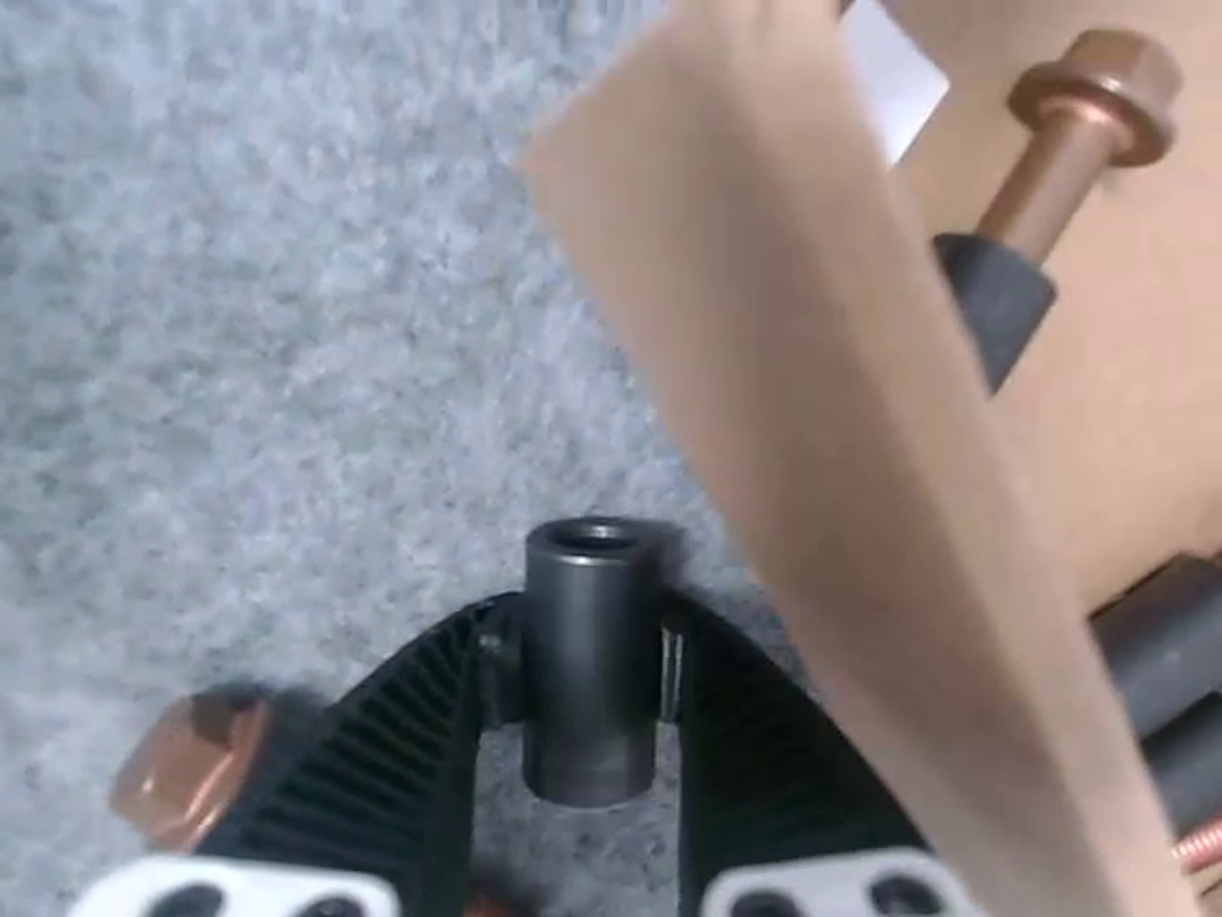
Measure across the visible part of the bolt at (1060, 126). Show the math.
Real size ≈ 1.6 cm
Edges: (1020, 80), (1100, 172)
Size in the image = √((1100 - 1020)² + (172 - 80)²) = 122 px
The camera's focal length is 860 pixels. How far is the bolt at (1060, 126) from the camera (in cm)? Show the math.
Distance = focal length × real size / size in the image = 860 × 1.6 / 122 = 11.3 cm
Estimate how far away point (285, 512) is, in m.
0.108
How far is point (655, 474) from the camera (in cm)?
12.0
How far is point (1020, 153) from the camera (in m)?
0.117
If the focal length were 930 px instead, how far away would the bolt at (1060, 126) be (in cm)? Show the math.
Distance = focal length × real size / size in the image = 930 × 1.6 / 122 = 12.2 cm
